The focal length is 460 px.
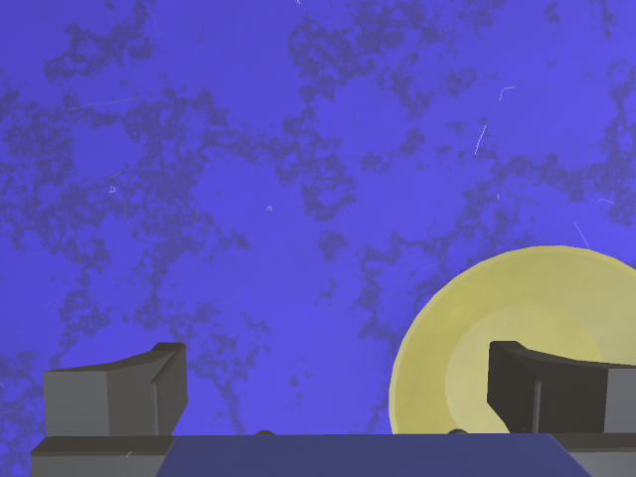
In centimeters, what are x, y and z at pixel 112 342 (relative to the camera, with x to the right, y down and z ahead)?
(-11.1, 5.6, 24.6)

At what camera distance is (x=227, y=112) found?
0.766 ft

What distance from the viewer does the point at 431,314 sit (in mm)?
229

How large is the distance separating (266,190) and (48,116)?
0.383 feet

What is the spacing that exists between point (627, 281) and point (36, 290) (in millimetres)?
304

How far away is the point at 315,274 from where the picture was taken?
0.805 ft

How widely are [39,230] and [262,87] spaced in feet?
0.454

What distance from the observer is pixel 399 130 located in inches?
9.35

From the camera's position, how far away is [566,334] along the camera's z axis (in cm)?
25.0

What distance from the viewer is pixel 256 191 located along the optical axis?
0.784 ft

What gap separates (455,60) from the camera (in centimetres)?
23.4

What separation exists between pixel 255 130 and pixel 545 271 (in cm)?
16.3

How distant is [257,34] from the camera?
22.9cm

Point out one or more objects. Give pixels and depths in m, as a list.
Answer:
- plate (541, 317): 0.248 m

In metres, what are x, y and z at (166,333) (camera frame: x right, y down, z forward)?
(-0.082, 0.051, 0.247)
